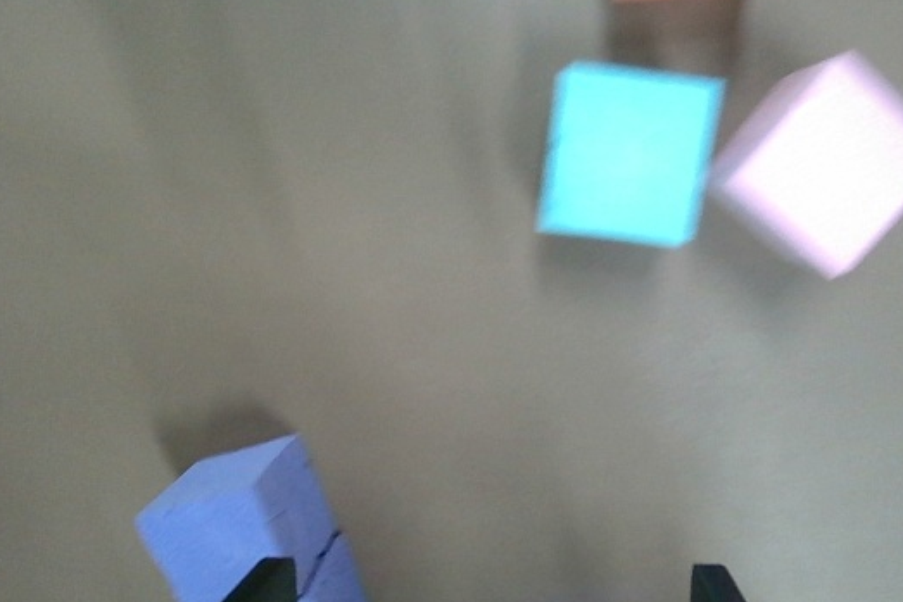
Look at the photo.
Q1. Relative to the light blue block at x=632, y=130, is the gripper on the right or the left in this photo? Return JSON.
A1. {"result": "left"}

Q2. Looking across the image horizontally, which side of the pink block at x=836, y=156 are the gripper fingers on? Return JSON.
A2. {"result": "left"}

